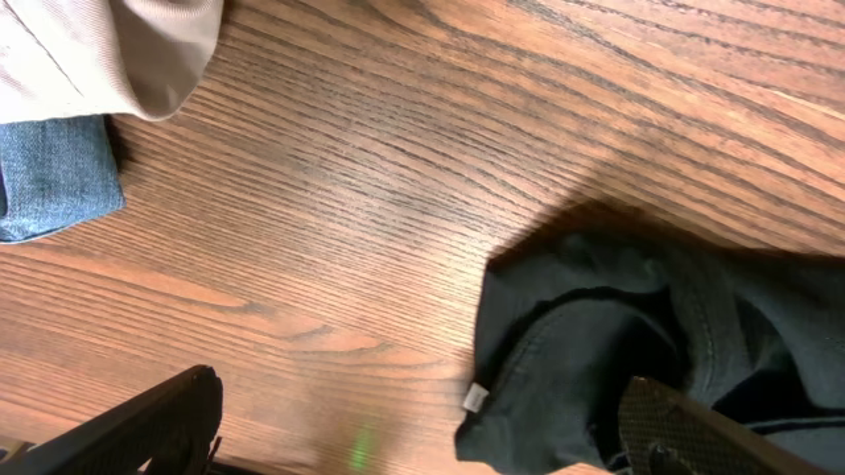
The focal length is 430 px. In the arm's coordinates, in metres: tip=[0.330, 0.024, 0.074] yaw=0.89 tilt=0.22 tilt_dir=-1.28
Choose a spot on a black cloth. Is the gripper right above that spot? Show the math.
Black cloth: pixel (614, 308)
Going straight down, the gripper lands at: (448, 200)
Gap right in the picture ≈ 0.067 m
Gap up in the picture ≈ -0.036 m
Picture right, in the arm's axes = (cos(yaw), sin(yaw)) = (cos(0.89), sin(0.89)) = (0.629, 0.777)
Picture up, in the arm's axes = (-sin(yaw), cos(yaw)) = (-0.777, 0.629)
Move = gap right × picture right + gap up × picture up = 0.067 × (0.629, 0.777) + (-0.036) × (-0.777, 0.629) = (0.070, 0.029) m
Target = tip + move = (0.330, 0.024) + (0.070, 0.029) = (0.400, 0.053) m
Length of the move = √(0.070² + 0.029²) = 0.076 m
Lined up (within 0.02 m)? 0.076 ≥ 0.02, so no
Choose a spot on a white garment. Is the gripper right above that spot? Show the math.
White garment: pixel (103, 57)
Going straight down, the gripper lands at: (448, 200)
Gap right in the picture ≈ -0.077 m
Gap up in the picture ≈ 0.060 m
Picture right, in the arm's axes = (cos(yaw), sin(yaw)) = (cos(0.89), sin(0.89)) = (0.629, 0.777)
Picture up, in the arm's axes = (-sin(yaw), cos(yaw)) = (-0.777, 0.629)
Move = gap right × picture right + gap up × picture up = -0.077 × (0.629, 0.777) + 0.060 × (-0.777, 0.629) = (-0.095, -0.022) m
Target = tip + move = (0.330, 0.024) + (-0.095, -0.022) = (0.235, 0.002) m
Length of the move = √((-0.095)² + (-0.022)²) = 0.098 m
Lined up (within 0.02 m)? 0.098 ≥ 0.02, so no
